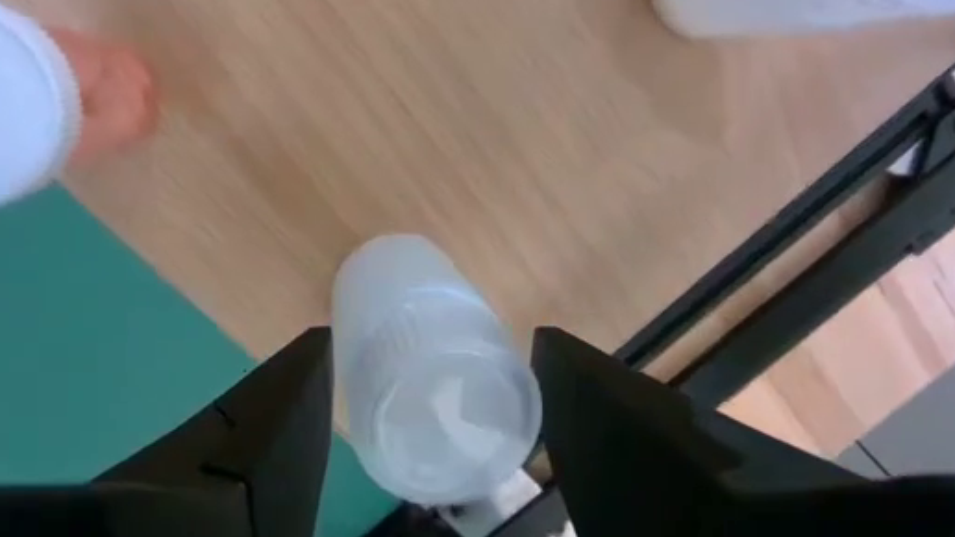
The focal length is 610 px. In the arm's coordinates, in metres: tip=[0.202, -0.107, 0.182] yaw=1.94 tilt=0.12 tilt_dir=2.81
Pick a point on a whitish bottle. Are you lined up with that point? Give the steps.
Whitish bottle: pixel (428, 373)
Going straight down, the gripper lands at: (447, 362)
Error right in the picture ≈ -0.005 m
Error up in the picture ≈ 0.005 m
Picture right, in the arm's axes = (cos(yaw), sin(yaw)) = (cos(1.94), sin(1.94)) = (-0.361, 0.933)
Picture up, in the arm's axes = (-sin(yaw), cos(yaw)) = (-0.933, -0.361)
Move = error right × picture right + error up × picture up = -0.005 × (-0.361, 0.933) + 0.005 × (-0.933, -0.361) = (-0.003, -0.006) m
New position = tip + move = (0.202, -0.107) + (-0.003, -0.006) = (0.199, -0.113) m
Distance to move = √((-0.003)² + (-0.006)²) = 0.007 m
Lined up (within 0.02 m)? 0.007 < 0.02, so yes
